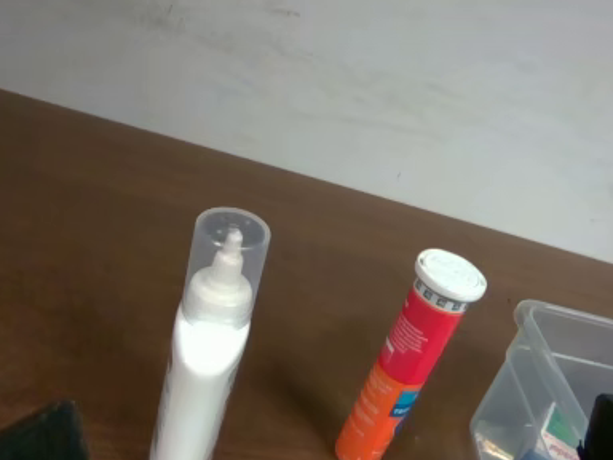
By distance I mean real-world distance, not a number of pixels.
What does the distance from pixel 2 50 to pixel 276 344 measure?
448mm

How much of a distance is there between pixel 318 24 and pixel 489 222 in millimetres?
322

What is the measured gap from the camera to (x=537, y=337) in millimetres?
280

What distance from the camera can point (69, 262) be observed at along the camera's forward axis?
1.231 ft

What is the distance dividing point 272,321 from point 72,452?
292 millimetres

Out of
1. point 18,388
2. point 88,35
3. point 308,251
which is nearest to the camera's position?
point 18,388

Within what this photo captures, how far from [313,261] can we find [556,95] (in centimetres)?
35.1

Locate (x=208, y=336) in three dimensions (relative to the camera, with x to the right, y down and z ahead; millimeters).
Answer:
(-38, 41, 202)

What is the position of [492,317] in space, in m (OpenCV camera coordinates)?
(0.175, 0.082, 0.475)

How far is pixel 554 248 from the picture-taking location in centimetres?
66.7

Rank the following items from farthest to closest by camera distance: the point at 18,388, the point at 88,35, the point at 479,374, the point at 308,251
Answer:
the point at 88,35 > the point at 308,251 > the point at 479,374 > the point at 18,388

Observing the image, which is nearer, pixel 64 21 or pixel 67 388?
pixel 67 388

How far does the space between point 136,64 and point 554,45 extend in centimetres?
45.4

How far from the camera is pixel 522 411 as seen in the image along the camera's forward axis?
0.28 metres

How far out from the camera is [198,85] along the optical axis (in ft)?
1.91

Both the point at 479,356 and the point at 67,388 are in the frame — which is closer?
the point at 67,388

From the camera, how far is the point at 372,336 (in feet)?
1.32

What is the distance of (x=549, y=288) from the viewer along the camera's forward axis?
563 mm

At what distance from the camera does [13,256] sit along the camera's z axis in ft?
1.20

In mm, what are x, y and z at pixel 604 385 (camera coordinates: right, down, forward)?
(196, 103, 325)

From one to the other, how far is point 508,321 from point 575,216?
0.26 meters

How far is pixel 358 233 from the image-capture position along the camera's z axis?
1.768 feet
